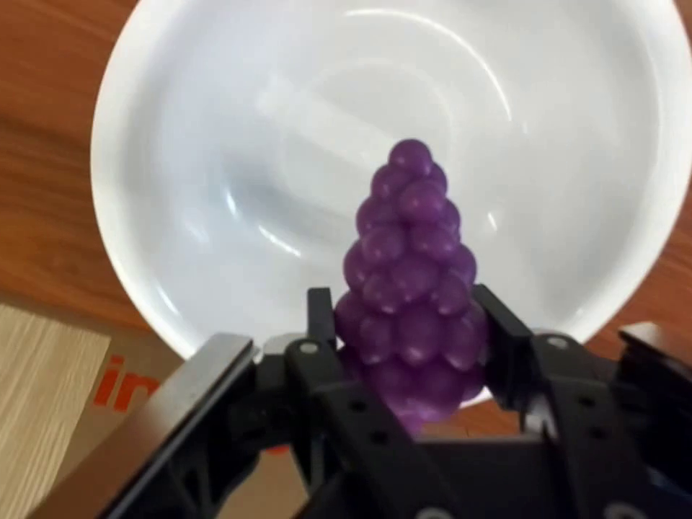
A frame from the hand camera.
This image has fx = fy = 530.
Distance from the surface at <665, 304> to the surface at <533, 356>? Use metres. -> 0.228
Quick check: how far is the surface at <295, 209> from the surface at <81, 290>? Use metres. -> 0.132
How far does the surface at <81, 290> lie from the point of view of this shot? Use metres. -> 0.285
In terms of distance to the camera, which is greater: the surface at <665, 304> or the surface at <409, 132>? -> surface at <665, 304>
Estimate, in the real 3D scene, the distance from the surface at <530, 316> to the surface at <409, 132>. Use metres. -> 0.099
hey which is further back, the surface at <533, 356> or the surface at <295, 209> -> surface at <295, 209>
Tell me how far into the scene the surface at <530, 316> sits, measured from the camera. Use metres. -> 0.239
